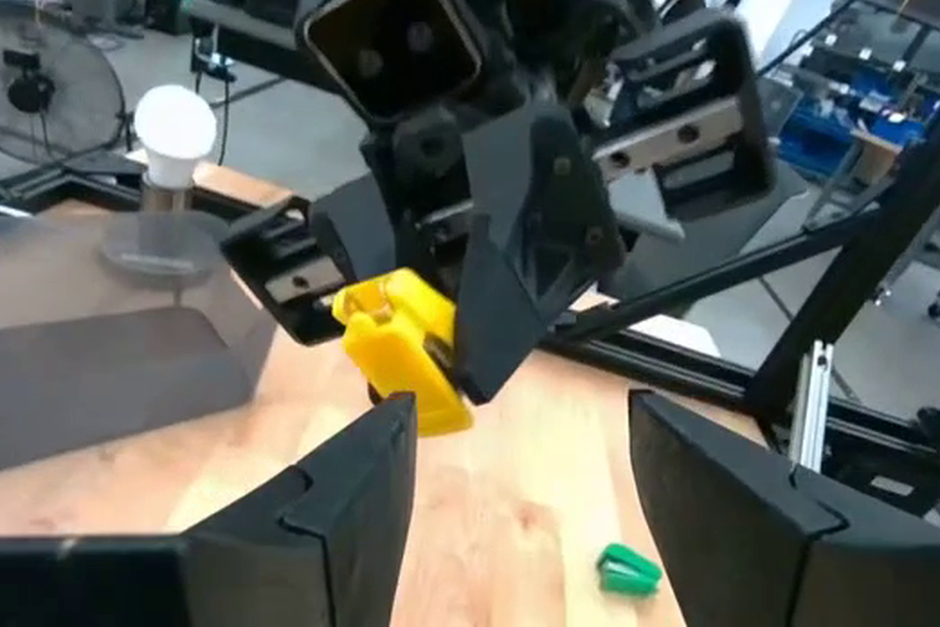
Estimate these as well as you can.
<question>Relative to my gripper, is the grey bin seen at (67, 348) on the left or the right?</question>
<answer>For the grey bin, it's left.</answer>
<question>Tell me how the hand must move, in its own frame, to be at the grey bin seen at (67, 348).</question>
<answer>Move 276 mm left, 101 mm down and 254 mm forward.</answer>
